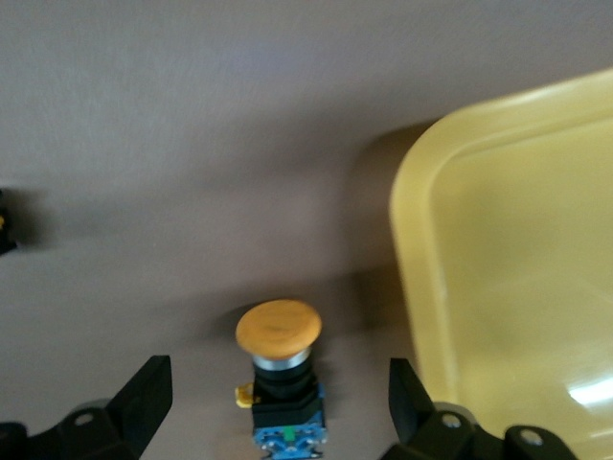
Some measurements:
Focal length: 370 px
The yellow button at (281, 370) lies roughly 0.5 cm from the fingertips.
